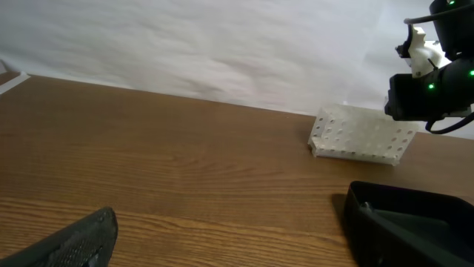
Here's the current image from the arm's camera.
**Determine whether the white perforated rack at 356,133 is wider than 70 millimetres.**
Yes

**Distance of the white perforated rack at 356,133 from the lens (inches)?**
Approx. 18.0 inches

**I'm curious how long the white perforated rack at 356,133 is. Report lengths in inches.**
Approx. 7.4 inches

